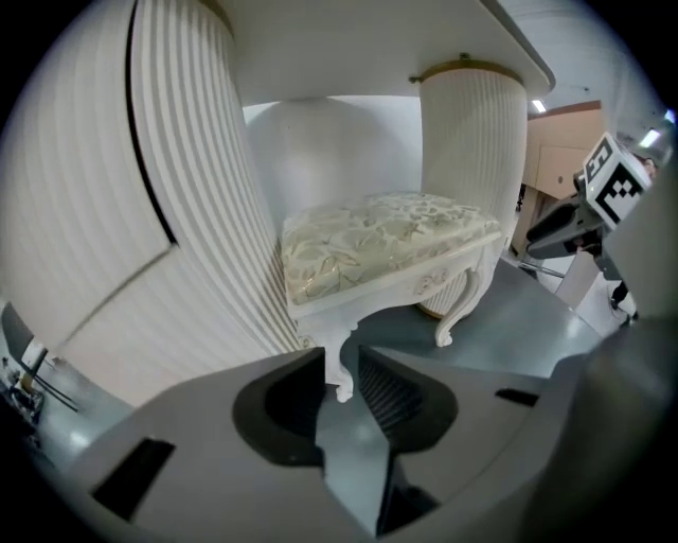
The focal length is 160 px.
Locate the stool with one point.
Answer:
(381, 239)

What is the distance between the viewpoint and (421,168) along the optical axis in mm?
455

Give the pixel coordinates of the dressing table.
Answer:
(180, 159)
